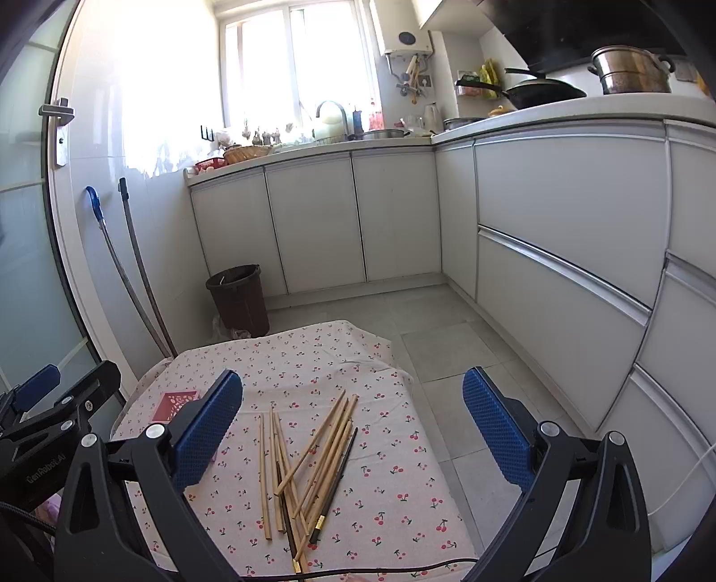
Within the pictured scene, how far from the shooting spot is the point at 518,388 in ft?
2.293

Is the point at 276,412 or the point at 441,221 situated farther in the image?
the point at 441,221

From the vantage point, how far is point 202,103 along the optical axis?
1187mm

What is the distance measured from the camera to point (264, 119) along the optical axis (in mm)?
1548

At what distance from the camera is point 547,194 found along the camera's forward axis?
0.513 metres

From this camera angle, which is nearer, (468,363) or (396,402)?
(396,402)

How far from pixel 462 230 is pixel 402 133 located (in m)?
0.646

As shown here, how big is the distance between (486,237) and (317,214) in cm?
74.1

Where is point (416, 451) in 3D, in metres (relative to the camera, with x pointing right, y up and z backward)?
(0.089, -0.218, -0.335)

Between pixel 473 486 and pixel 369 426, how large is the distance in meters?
0.339

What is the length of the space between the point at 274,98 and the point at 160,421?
1.974 meters

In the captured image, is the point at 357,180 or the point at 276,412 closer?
the point at 276,412

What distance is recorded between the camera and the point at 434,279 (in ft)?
4.641

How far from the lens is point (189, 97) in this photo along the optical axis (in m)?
1.021

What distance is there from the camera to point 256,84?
144.3 cm

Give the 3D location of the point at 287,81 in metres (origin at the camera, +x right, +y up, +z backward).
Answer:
(-0.455, 1.495, -1.456)

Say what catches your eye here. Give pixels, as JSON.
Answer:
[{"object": "black cable", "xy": [358, 572]}]

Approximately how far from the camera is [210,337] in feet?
3.874
